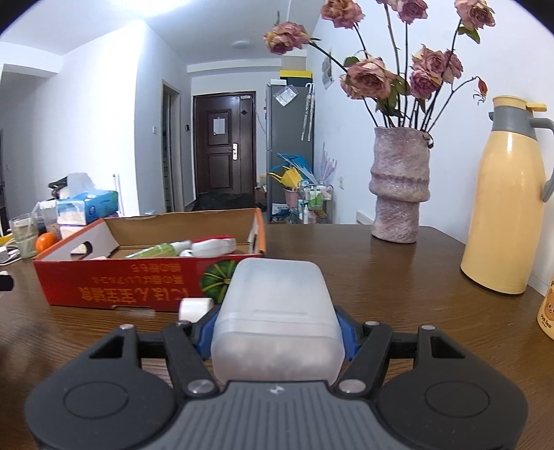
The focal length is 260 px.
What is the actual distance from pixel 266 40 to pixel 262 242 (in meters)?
0.342

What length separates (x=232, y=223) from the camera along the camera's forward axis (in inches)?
18.80

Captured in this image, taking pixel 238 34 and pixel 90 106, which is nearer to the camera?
pixel 90 106

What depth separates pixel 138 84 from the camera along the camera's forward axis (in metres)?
2.154

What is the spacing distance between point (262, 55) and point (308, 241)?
442.0 cm

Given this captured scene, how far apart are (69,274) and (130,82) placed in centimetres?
294.1

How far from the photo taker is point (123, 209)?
100.69 inches

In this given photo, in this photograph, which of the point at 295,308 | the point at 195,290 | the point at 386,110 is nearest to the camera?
the point at 295,308

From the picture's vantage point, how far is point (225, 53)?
3.269 m

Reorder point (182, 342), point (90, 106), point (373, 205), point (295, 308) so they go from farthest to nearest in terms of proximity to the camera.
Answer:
point (90, 106) > point (373, 205) > point (295, 308) > point (182, 342)

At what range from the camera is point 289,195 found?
276.4cm

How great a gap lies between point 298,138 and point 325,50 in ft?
3.768

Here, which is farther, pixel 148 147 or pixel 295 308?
pixel 148 147

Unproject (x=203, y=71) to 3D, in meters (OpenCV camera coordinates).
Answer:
(-1.360, -3.263, 3.748)

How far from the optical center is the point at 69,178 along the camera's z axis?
0.405 metres

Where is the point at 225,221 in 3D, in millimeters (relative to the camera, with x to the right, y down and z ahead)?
(-99, -54, 475)

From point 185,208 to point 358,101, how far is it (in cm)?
352.5

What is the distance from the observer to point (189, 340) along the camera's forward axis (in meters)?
0.080

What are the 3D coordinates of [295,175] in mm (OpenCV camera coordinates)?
(174, -764, 2579)

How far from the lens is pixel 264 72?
152.47 inches

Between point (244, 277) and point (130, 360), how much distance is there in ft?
0.222

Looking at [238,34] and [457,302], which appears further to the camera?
[238,34]

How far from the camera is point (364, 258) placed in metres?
0.440
